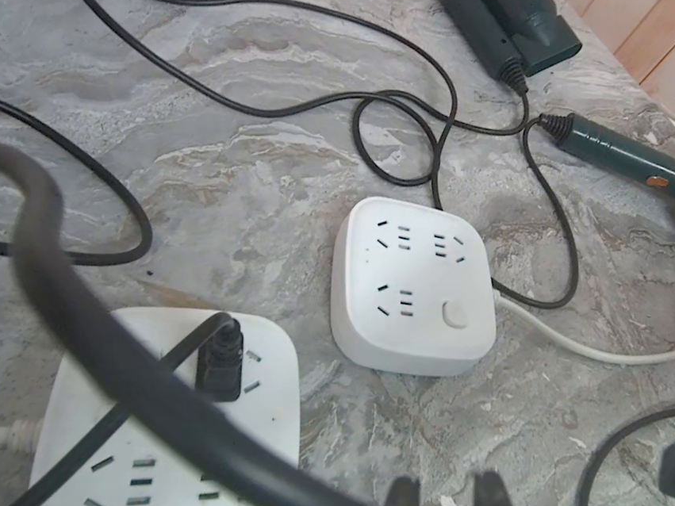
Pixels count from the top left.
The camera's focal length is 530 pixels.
farther from camera: the spot at pixel x=660, y=224 than the spot at pixel x=616, y=473? Reply YES or NO. Answer: YES
How far does the camera sit from the spot at pixel x=594, y=334? Answer: Estimated at 37.3 cm.
is the spot at pixel x=384, y=353 behind the spot at pixel x=66, y=350 depth-wise
Reply YES or NO. Answer: YES
How far does the spot at pixel x=394, y=299 lie from the point of view of this shot? Answer: Looks like 30.2 cm.
How far from the camera would you say the spot at pixel x=223, y=235 is? Answer: I'd estimate 32.5 cm.
